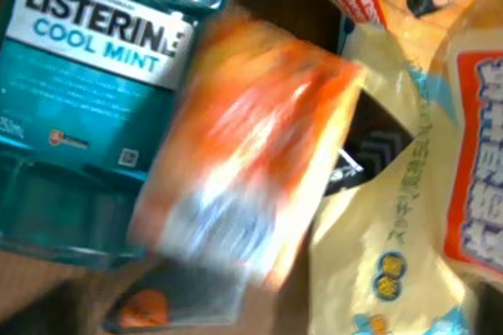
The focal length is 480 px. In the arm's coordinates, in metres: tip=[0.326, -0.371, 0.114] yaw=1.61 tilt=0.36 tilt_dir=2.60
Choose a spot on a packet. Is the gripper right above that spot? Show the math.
Packet: at (233, 190)
Where the gripper would land: (232, 209)
Gap right in the image ~ 0.000 m
Gap up in the image ~ 0.006 m
Image right, in the arm's axes = (cos(yaw), sin(yaw)) = (cos(1.61), sin(1.61)) = (-0.039, 0.999)
Image up, in the arm's axes = (-sin(yaw), cos(yaw)) = (-0.999, -0.039)
Move = gap right * image right + gap up * image up = 0.000 * (-0.039, 0.999) + 0.006 * (-0.999, -0.039) = (-0.006, 0.000) m
Target = tip + move = (0.326, -0.371) + (-0.006, 0.000) = (0.320, -0.371) m
Length of the move = sqrt((-0.006)**2 + 0.000**2) = 0.006 m
Lined up (within 0.02 m)? 0.006 < 0.02, so yes
